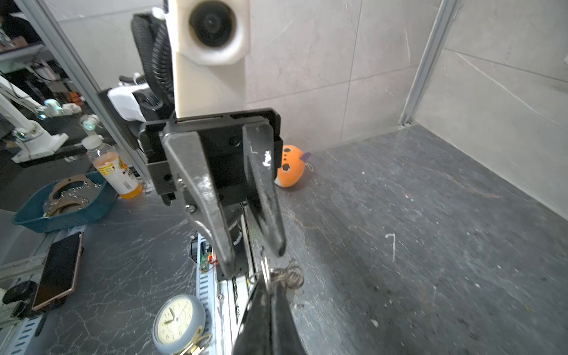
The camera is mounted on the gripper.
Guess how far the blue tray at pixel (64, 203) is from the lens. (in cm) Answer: About 62 cm.
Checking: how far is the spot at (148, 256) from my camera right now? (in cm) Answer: About 50 cm.
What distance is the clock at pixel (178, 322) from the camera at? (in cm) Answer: About 35 cm.
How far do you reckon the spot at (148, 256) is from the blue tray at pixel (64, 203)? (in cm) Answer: About 37 cm.
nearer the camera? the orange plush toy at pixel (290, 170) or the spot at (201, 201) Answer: The spot at (201, 201).
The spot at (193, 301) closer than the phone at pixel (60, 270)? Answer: Yes.
